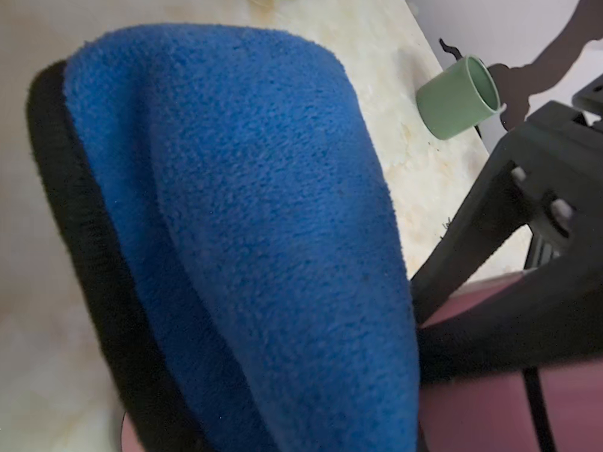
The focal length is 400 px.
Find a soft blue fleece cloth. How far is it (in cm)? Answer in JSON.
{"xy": [218, 123], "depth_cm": 7.8}
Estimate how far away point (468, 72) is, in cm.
48.1
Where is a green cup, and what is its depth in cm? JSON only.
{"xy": [459, 98], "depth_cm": 49.2}
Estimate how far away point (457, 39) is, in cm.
67.2
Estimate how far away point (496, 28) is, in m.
0.642
